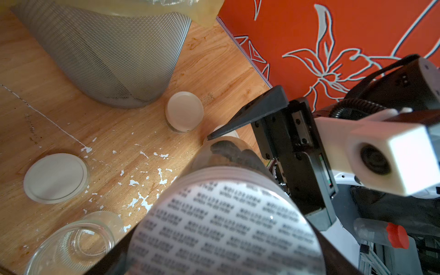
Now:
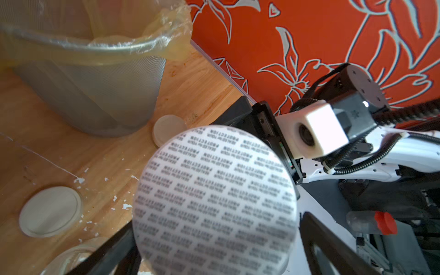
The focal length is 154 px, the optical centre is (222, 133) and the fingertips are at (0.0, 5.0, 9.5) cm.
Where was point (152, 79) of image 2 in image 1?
[172, 45]
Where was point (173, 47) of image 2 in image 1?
[203, 5]
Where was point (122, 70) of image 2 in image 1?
[140, 27]
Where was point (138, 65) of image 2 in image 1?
[159, 24]
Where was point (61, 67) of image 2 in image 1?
[68, 11]
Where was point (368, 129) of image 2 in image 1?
out of view
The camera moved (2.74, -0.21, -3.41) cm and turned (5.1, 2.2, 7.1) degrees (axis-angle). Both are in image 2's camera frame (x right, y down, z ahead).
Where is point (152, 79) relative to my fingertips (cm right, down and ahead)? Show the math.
Same point in image 1: (172, 45)
Lens distortion: small, but non-square pixels can throw off triangulation
Estimated depth ≈ 28.2 cm
Right of the camera ≈ -12.9 cm
Down from the camera ≈ -9.2 cm
From the fingertips = (right, down, depth) − fingertips = (-12.9, -9.2, 28.2) − (0.0, 5.0, 9.5) = (-12.9, -14.2, 18.7) cm
Would closing now pinch that exact spot? no
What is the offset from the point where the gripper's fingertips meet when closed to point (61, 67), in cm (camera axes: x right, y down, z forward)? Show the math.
Same point in image 1: (68, 11)
Lens distortion: small, but non-square pixels can throw off triangulation
Estimated depth ≈ 18.2 cm
Right of the camera ≈ -19.1 cm
Down from the camera ≈ -7.3 cm
From the fingertips = (right, down, depth) − fingertips = (-19.1, -7.3, 18.2) − (0.0, 5.0, 9.5) = (-19.1, -12.3, 8.7) cm
Would closing now pinch that exact spot? no
